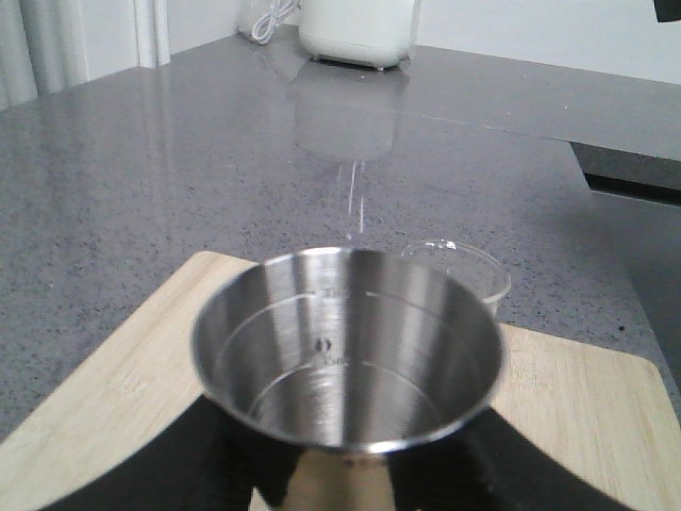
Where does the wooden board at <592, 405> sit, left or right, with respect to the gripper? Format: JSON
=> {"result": "right"}
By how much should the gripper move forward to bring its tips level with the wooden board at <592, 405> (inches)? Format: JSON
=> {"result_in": 4.5}
